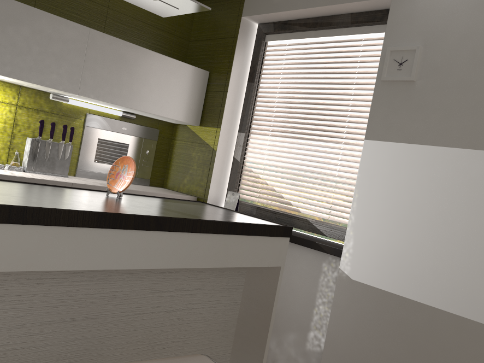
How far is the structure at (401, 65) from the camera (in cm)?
254.5
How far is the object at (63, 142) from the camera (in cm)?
324.8
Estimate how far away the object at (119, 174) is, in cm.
221.8
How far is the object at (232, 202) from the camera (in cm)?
350.3
